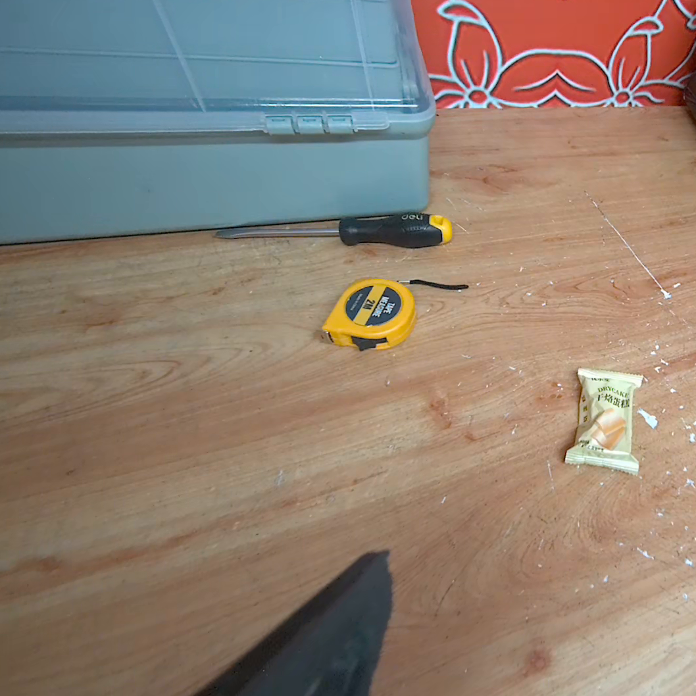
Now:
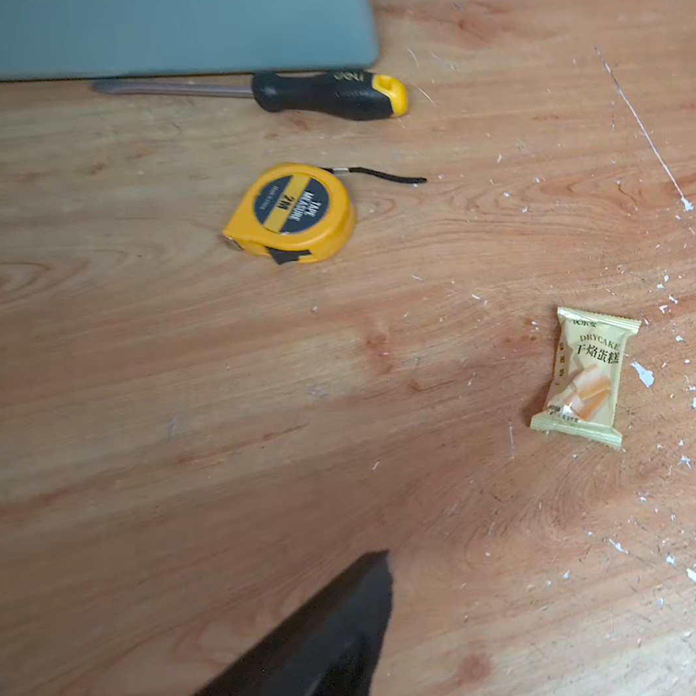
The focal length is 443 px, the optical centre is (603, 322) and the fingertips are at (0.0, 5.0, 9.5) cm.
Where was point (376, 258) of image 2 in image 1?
[433, 344]
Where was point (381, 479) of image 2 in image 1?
[448, 510]
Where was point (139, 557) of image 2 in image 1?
[254, 583]
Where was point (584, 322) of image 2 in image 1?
[600, 378]
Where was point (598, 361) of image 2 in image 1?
[613, 406]
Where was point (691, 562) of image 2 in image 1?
out of view
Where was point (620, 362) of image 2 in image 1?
[630, 407]
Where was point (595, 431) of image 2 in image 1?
[618, 459]
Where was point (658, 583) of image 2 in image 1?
[681, 581]
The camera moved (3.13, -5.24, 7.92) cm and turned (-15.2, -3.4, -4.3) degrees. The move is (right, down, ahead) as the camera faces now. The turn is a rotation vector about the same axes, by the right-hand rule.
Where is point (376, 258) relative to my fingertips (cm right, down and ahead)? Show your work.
Match in image 1: (433, 344)
Lens distortion: small
Corrected for the turn = (433, 344) rotated by (15.2, 3.4, 4.3) degrees = (462, 214)
Parallax in x = 462 - 376 = 86 px
Pixels from centre = 462 - 603 = -141 px
Depth = (focal length × move right - pixels from centre × move ahead) / parallax = (443 × 3.13 - (-141) × 7.92) / 86 = (1386.59 - (-1116.72)) / 86 = 2503.31 / 86 = 29.1 cm
Right of the camera ≈ -14.9 cm
Down from the camera ≈ -3.9 cm
Offset = (right, down, depth) - fingertips = (-14.9, -3.9, 29.1) - (0.0, 5.0, 9.5) = (-14.9, -8.9, 19.6) cm
Between the fingers? no
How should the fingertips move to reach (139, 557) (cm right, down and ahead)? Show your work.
Match in image 1: (254, 583)
Lens distortion: small
Corrected for the turn = (254, 583) rotated by (15.2, 3.4, 4.3) degrees = (314, 415)
Parallax in x = 314 - 139 = 175 px
Pixels from centre = 314 - 603 = -289 px
Depth = (focal length × move right - pixels from centre × move ahead) / parallax = (443 × 3.13 - (-289) × 7.92) / 175 = (1386.59 - (-2288.88)) / 175 = 3675.47 / 175 = 21.0 cm
Right of the camera ≈ -22.0 cm
Down from the camera ≈ 10.5 cm
Offset = (right, down, depth) - fingertips = (-22.0, 10.5, 21.0) - (0.0, 5.0, 9.5) = (-22.0, 5.5, 11.5) cm
Between the fingers? no
